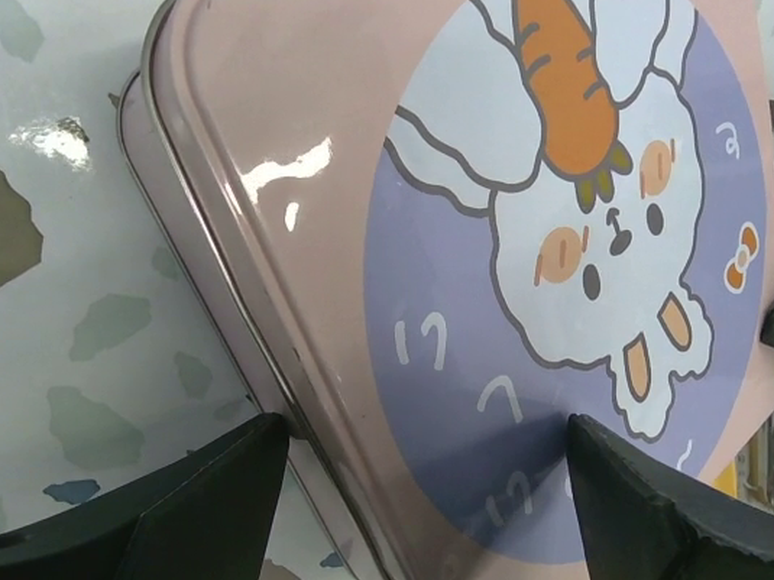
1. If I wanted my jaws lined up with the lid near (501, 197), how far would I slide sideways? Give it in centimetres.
Looks like 1.9 centimetres to the right.
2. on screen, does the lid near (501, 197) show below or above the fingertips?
The lid near (501, 197) appears above the fingertips in the picture.
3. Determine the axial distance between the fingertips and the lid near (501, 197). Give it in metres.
Approximately 0.025 metres.
